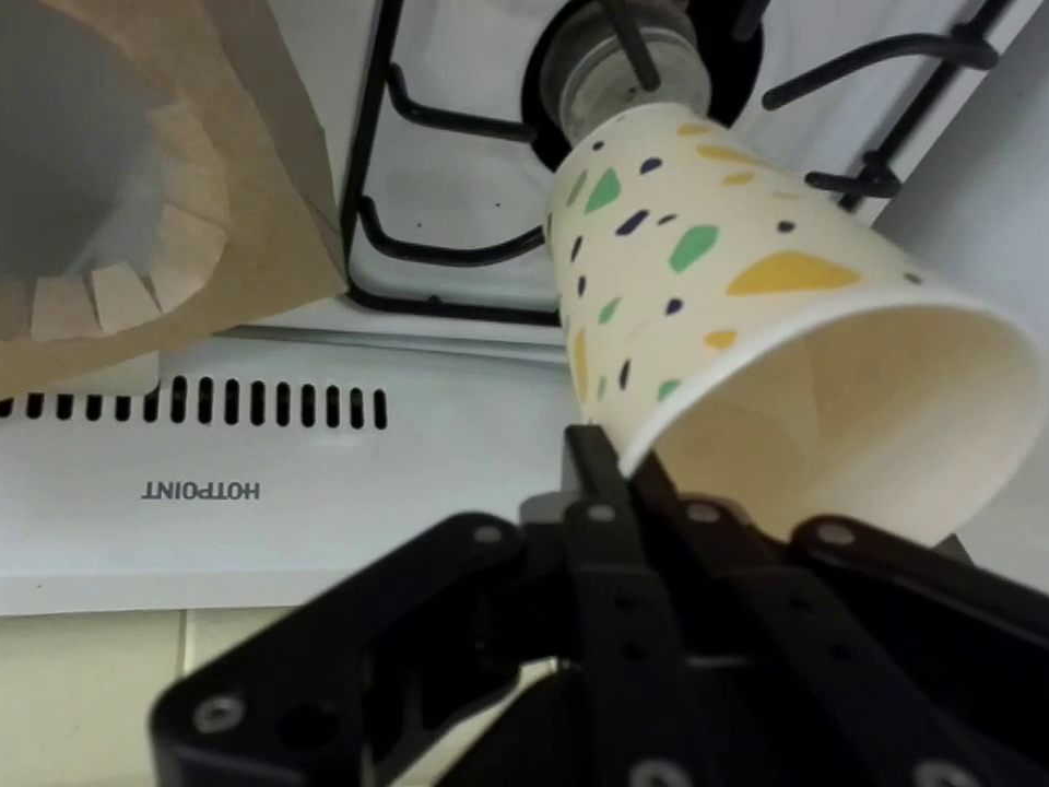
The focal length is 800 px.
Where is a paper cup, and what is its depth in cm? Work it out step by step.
Position in the image: (825, 386)
Edge pixels: (547, 215), (982, 505)
Size in pixels = sqrt((982 - 547)^2 + (505 - 215)^2) = 523 px
True size ≈ 13.0 cm
Depth = focal length * true size / size in pixels = 800 * 13.0 / 523 = 19.9 cm
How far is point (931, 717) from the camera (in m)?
0.076
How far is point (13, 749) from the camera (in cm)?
30.8
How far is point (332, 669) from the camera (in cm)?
9.2
